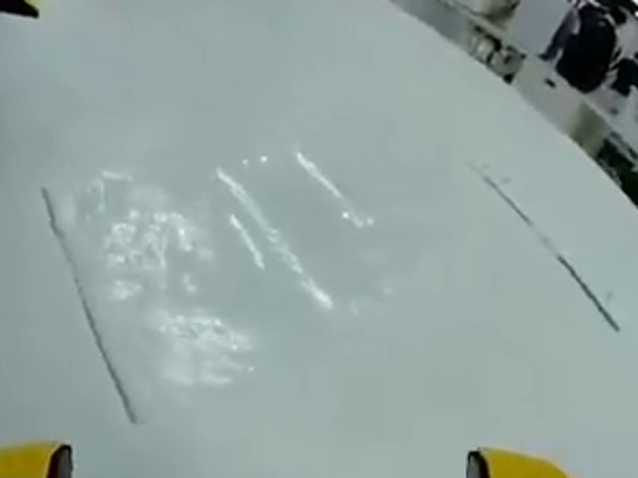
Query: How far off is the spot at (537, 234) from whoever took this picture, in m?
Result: The depth is 0.497 m.
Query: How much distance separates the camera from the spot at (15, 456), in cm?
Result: Looks like 7.4 cm.
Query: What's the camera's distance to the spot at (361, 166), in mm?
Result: Close to 426 mm.
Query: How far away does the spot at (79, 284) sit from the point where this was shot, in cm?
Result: Roughly 22.0 cm from the viewpoint.
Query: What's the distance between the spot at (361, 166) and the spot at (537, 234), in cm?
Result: They're about 25.0 cm apart.
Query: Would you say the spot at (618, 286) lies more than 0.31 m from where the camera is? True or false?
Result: True
